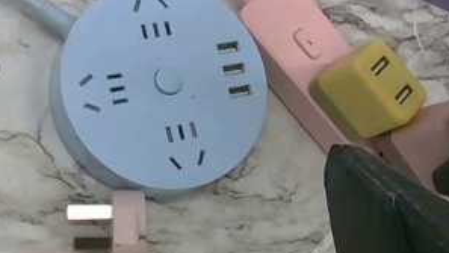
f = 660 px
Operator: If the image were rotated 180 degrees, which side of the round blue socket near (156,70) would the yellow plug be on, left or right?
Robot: left
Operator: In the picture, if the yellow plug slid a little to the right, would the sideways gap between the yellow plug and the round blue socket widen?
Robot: yes
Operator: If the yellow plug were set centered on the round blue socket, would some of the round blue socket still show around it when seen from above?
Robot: yes
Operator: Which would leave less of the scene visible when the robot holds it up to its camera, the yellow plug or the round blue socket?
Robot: the round blue socket
